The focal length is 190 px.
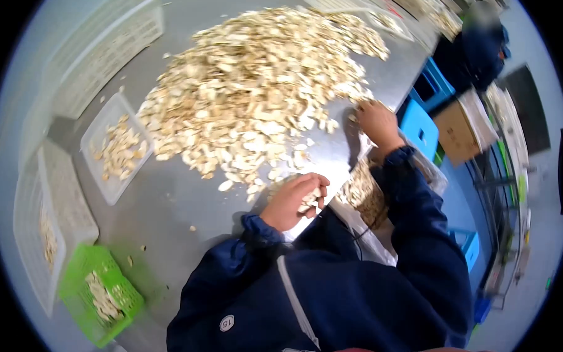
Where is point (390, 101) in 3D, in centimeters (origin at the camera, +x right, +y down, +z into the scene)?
(33.9, -23.1, 49.1)

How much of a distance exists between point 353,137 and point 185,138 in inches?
15.93

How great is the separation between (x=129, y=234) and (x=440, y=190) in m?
0.964

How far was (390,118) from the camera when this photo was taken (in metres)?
0.376

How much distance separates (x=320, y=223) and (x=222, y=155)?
0.278 metres

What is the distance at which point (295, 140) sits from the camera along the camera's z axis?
1.395 ft

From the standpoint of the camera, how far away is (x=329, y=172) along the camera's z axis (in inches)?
16.71

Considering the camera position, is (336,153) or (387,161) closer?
(387,161)

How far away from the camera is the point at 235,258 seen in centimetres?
31.0

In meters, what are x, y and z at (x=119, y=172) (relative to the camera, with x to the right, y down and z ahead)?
(-0.397, -0.007, 0.343)

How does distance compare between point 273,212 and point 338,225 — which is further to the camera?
point 338,225

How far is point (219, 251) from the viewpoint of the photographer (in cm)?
32.5

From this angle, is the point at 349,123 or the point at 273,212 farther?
the point at 349,123

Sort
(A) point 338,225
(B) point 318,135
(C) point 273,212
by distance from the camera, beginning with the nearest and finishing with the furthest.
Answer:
(C) point 273,212 → (B) point 318,135 → (A) point 338,225

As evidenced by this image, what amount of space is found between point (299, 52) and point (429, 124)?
846 millimetres

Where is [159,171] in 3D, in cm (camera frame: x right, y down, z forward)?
(-27.8, -0.8, 37.2)

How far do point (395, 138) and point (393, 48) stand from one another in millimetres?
512

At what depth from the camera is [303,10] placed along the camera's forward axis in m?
0.480

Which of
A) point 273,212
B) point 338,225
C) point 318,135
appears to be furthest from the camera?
point 338,225

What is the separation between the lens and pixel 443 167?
1254 mm

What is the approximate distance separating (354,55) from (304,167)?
1.406 ft

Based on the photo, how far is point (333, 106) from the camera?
458 millimetres

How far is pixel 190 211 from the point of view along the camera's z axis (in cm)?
37.2
